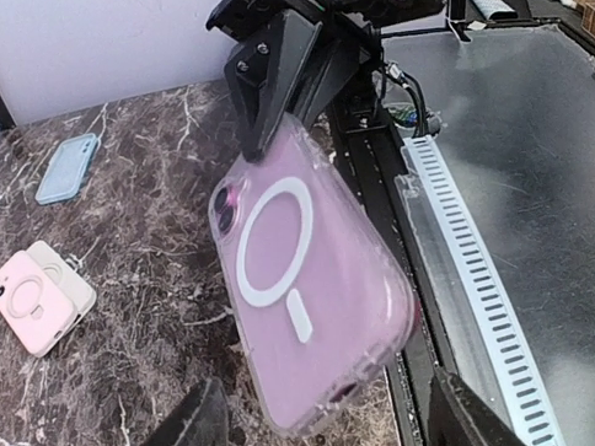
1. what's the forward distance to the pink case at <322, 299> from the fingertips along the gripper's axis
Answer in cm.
4.6 cm in the pointing direction.
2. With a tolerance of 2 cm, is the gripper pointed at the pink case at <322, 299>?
Yes.
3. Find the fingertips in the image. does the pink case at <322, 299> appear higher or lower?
The pink case at <322, 299> is higher in the image.
